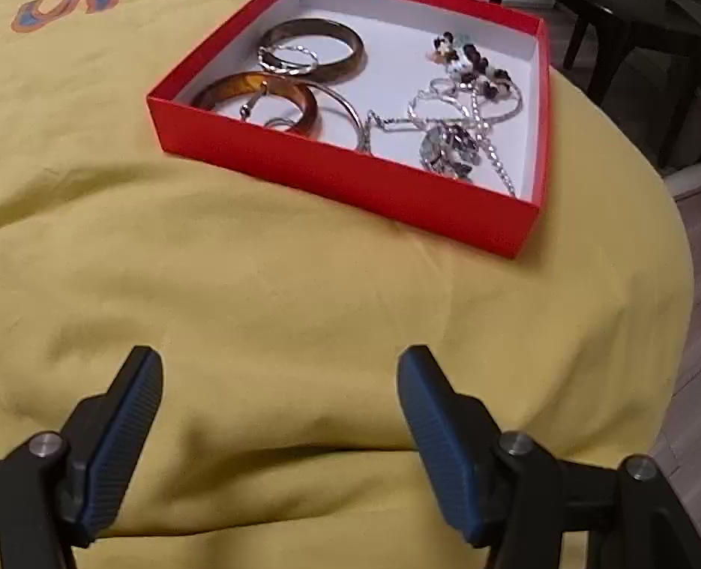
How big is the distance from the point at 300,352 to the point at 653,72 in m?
1.67

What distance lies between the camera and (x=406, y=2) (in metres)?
0.31

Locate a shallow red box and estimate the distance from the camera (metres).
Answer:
(331, 176), 0.205 metres

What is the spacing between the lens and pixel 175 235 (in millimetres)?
198

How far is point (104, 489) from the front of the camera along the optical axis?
0.228 ft

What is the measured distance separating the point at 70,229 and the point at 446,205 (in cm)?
18.0

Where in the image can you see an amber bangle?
(230, 87)

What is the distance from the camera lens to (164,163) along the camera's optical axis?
0.702ft

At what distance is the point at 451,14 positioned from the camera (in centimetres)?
30.2

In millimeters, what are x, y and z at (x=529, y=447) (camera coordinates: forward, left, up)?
(81, -35, -32)

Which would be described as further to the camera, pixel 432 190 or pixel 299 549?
pixel 432 190

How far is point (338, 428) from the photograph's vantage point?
0.16m

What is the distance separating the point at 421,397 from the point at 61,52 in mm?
372

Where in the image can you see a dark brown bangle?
[348,46]

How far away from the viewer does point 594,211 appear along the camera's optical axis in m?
0.23

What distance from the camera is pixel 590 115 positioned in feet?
0.96

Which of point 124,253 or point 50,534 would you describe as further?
point 124,253

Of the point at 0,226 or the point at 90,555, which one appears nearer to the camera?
the point at 90,555

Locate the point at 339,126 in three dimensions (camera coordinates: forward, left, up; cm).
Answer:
(25.4, 0.5, 9.0)

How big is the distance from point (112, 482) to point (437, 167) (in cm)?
20.6
